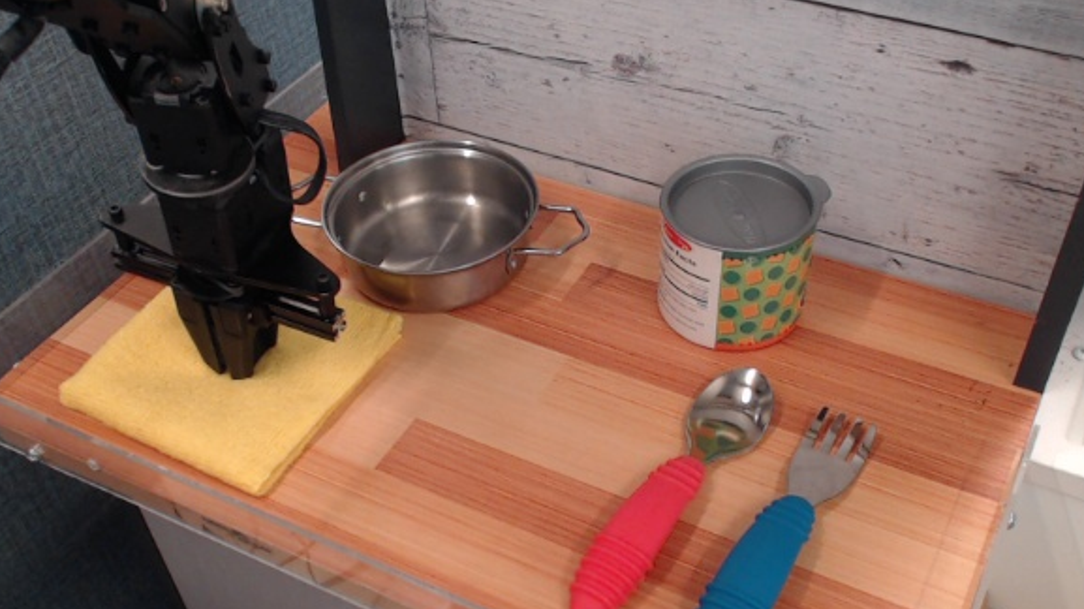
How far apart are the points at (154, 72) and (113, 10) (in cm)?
7.0
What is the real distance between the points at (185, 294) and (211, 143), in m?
0.082
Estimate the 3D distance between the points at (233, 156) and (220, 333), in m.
0.095
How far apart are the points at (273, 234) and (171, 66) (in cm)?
8.2
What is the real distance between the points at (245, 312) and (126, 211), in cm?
6.8
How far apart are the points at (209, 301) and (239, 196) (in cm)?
5.7
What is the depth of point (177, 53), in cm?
36.7
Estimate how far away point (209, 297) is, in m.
0.470
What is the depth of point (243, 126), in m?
0.407
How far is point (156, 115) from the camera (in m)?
0.394
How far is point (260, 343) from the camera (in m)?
0.470
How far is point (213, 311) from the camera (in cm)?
47.6
